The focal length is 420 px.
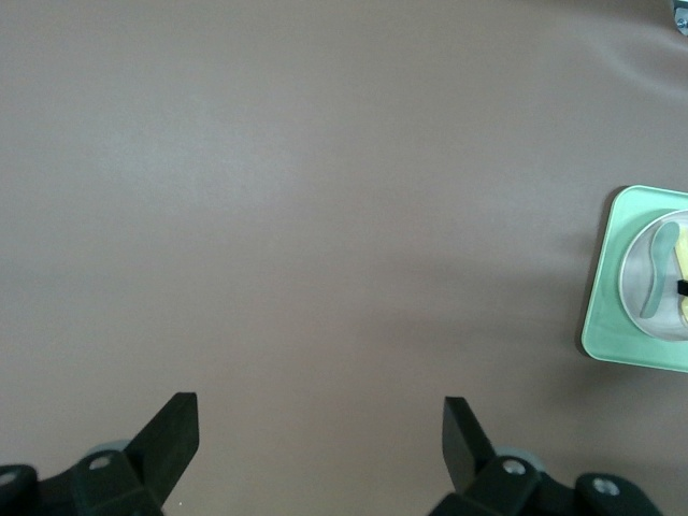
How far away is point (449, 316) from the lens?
0.62 metres

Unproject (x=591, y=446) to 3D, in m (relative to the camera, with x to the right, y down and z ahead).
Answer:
(0.389, 0.293, 0.657)

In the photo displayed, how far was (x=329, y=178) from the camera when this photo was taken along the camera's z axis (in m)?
0.59

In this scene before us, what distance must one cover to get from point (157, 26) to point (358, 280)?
0.45 m

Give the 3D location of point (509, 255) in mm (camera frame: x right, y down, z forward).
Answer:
(240, -11, 618)

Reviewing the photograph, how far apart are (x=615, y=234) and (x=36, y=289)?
85.3cm

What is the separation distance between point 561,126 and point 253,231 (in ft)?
1.55

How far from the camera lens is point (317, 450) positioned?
64.2 centimetres

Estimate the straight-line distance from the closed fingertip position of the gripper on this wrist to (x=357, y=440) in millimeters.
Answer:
523

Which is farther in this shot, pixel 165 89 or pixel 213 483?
pixel 213 483

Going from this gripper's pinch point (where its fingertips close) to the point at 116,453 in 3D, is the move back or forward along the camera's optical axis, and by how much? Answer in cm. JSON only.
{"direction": "back", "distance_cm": 5.3}

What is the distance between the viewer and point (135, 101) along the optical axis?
22.60 inches

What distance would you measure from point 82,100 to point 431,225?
1.705ft

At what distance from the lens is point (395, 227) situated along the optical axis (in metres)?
0.61

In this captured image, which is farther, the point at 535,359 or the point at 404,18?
the point at 535,359

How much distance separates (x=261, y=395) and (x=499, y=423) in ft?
1.22

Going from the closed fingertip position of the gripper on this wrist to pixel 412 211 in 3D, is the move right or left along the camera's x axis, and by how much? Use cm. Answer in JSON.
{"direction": "right", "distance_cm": 10.4}

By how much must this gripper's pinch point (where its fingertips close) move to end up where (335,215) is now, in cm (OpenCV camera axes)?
(-0.6, -13.0, 43.7)

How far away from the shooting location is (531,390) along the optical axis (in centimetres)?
64.3

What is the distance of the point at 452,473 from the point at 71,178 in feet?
2.11

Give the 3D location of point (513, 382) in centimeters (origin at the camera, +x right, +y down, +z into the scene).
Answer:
(25.6, 18.5, 64.0)

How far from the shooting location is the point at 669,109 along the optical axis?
1.974 feet

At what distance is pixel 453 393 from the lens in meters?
0.64

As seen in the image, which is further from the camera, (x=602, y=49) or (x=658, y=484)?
(x=658, y=484)

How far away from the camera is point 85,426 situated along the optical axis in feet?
2.05
